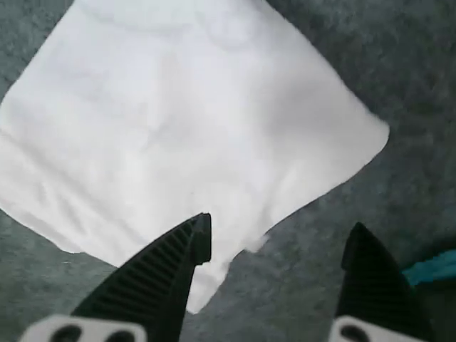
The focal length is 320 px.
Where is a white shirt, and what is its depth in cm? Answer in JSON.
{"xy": [179, 128], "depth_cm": 18.4}
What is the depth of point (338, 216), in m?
0.20
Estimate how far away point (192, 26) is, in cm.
16.5
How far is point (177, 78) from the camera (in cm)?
17.4
